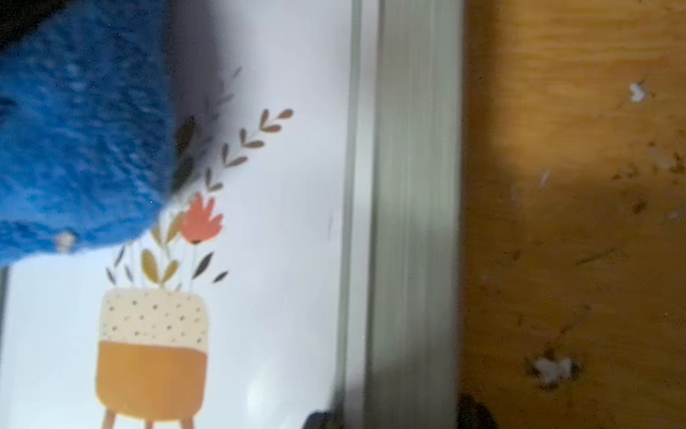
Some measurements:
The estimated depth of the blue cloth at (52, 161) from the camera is 9 centimeters.
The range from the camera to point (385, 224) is 9 centimeters.
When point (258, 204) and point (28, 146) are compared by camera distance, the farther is point (258, 204).
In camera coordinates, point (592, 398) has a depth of 9 centimeters.
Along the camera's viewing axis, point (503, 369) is 10 centimeters out.
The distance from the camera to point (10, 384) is 13 centimeters.
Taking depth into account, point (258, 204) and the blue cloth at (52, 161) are 4 centimeters apart.
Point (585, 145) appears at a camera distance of 10 centimeters.
